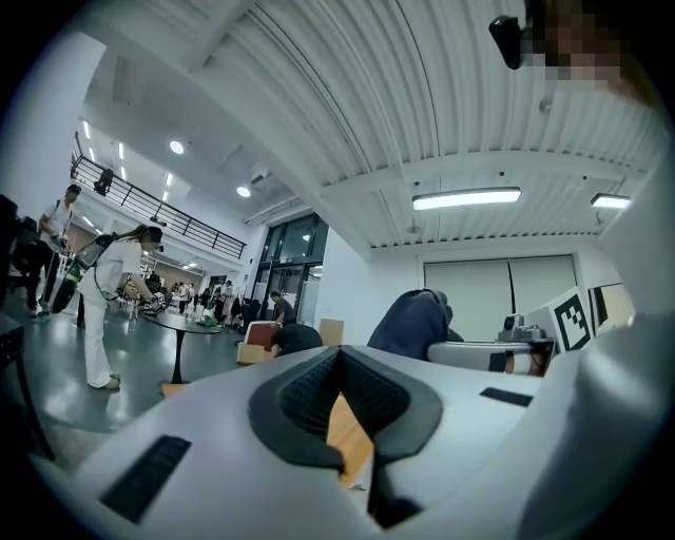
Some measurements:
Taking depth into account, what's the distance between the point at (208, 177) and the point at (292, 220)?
The distance is about 393.3 centimetres.
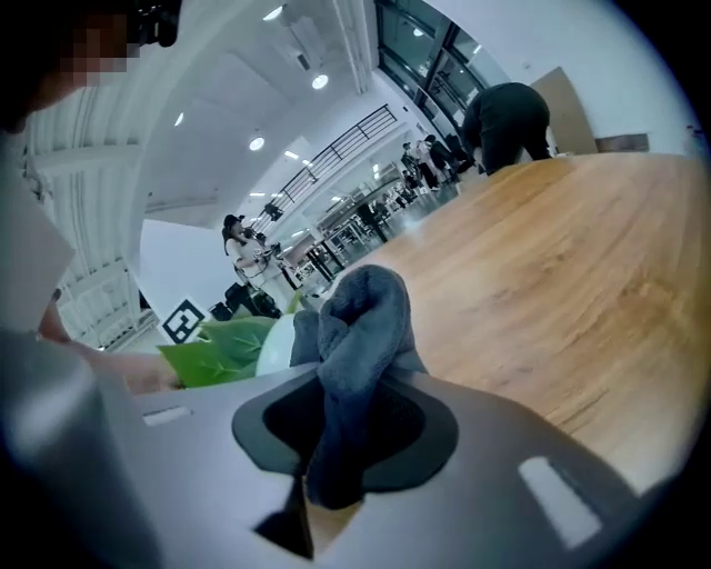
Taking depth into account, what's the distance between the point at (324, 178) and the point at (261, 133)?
The distance is about 296.5 centimetres.
